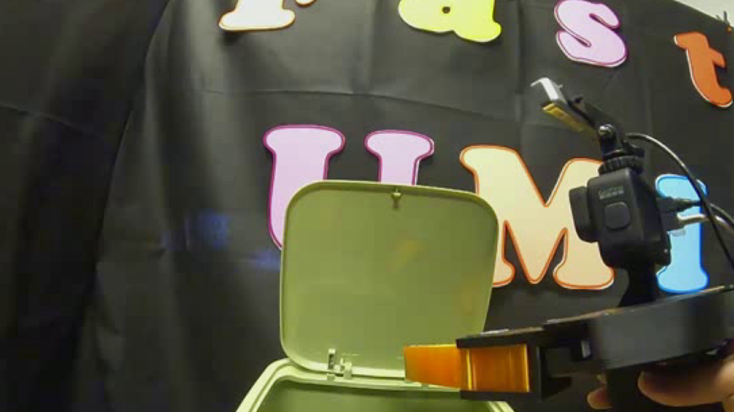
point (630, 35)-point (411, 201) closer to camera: point (411, 201)
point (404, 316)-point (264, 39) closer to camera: point (404, 316)
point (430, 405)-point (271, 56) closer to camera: point (430, 405)
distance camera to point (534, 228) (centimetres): 75.8
